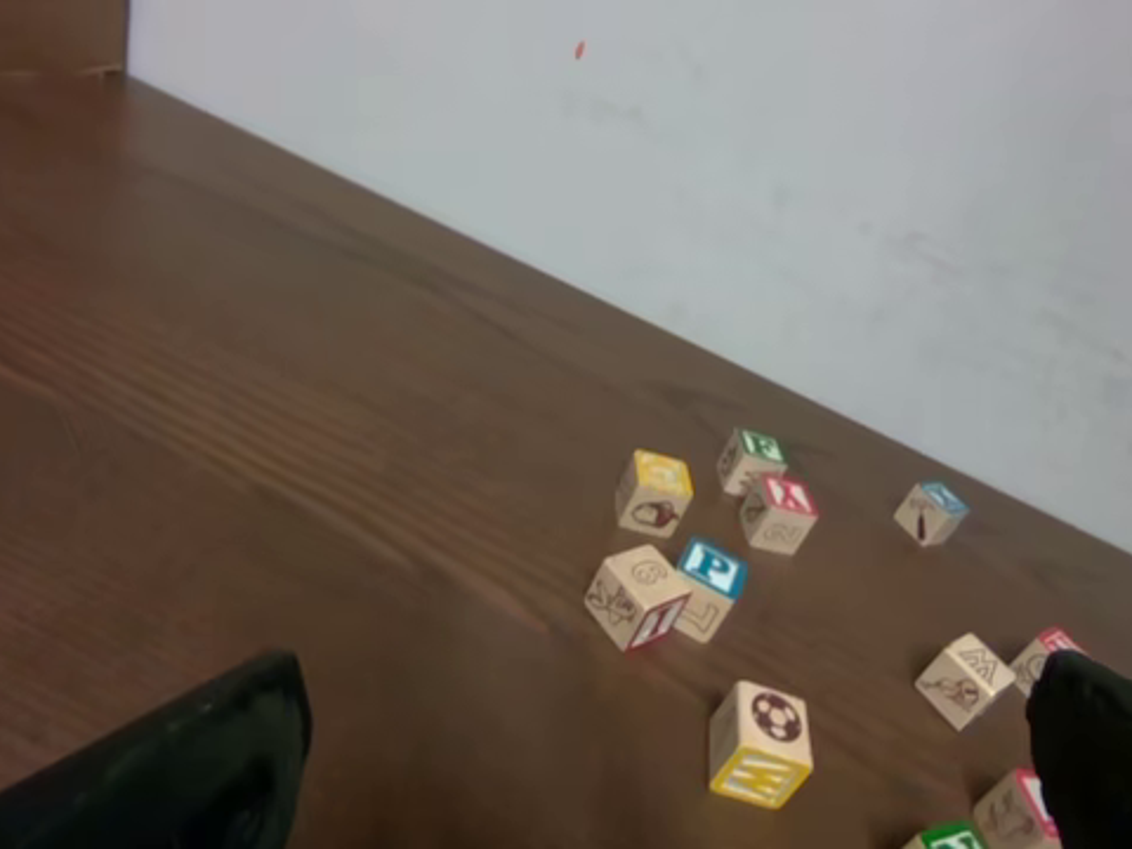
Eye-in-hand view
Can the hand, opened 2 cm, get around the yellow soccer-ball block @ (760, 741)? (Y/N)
N
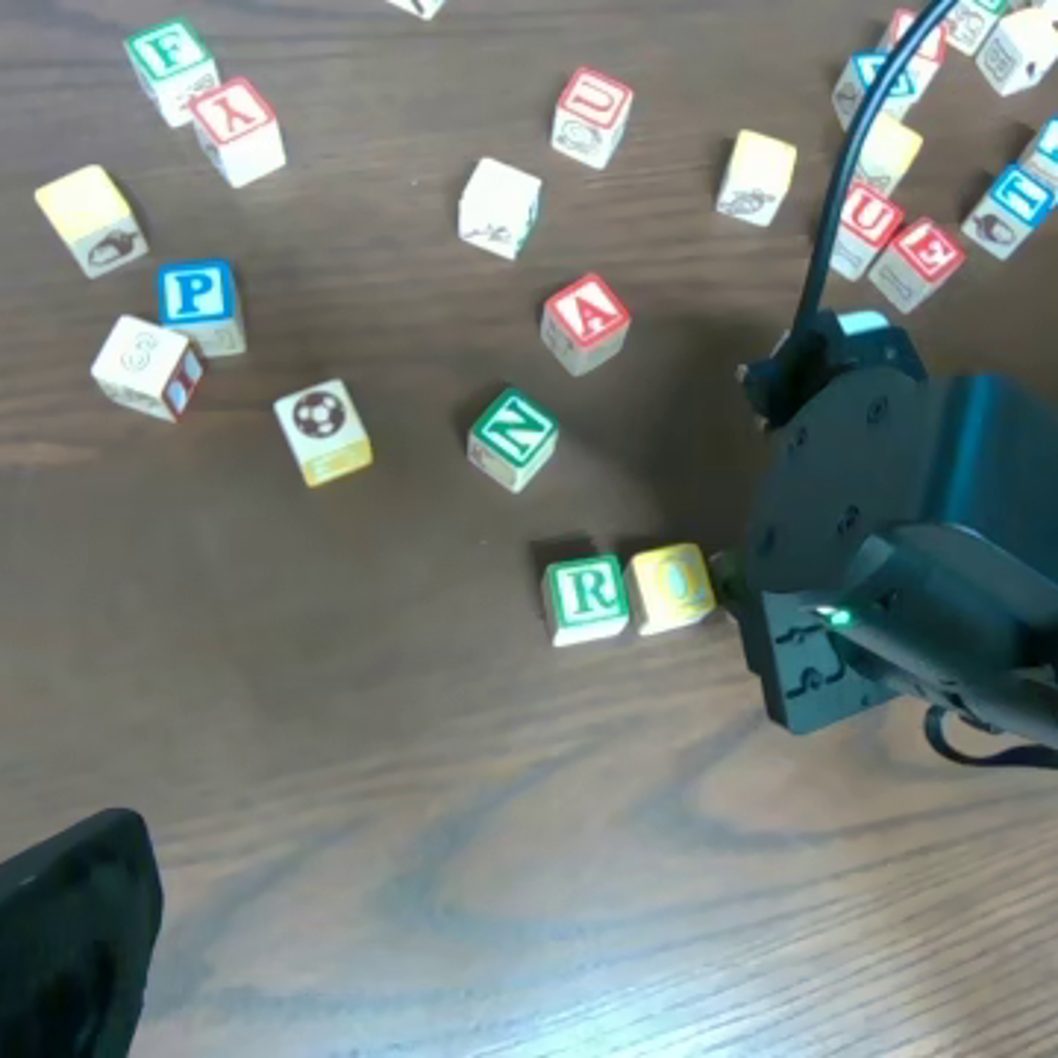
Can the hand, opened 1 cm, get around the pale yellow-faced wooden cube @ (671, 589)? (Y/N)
N
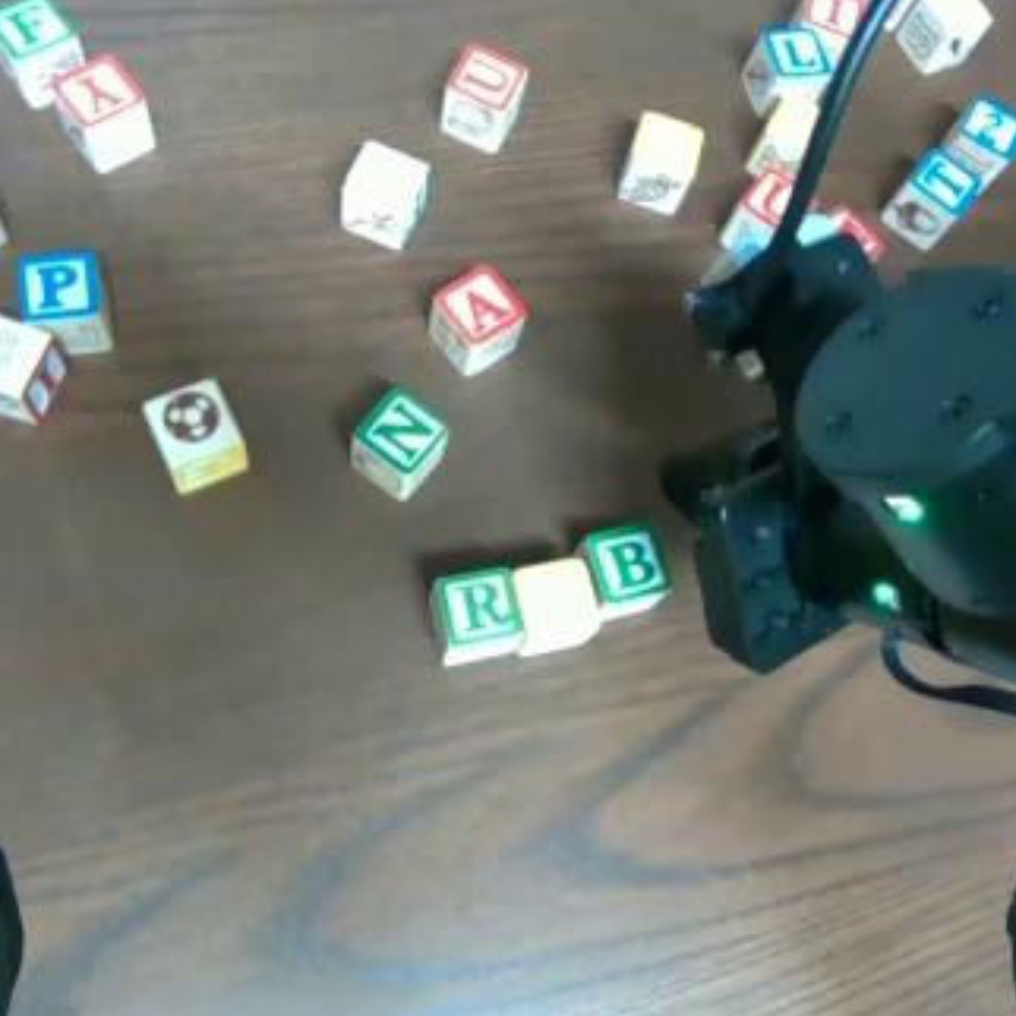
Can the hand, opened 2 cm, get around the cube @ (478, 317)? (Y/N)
N
